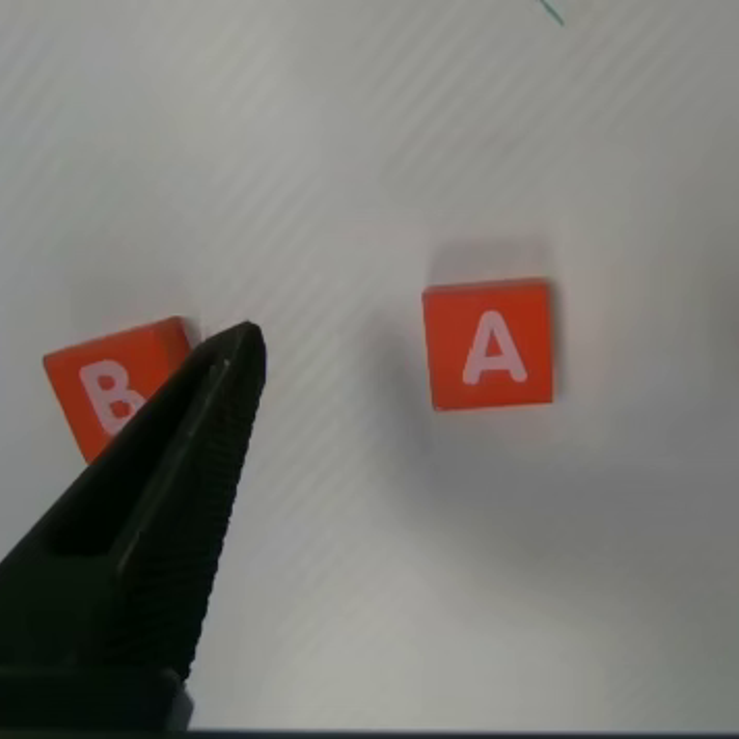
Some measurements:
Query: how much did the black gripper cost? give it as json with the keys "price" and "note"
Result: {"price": null, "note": "can't tell the price from a photo"}
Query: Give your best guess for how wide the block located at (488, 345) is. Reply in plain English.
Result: The true width of the block located at (488, 345) is 30mm.
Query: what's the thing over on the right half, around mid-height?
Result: a red-orange block with a white letter a
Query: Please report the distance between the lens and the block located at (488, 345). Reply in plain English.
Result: Seen from the camera, the block located at (488, 345) lies at a depth of 160mm.
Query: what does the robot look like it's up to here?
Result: it seems to be reaching in to pick up or arrange small lettered blocks on a white surface.
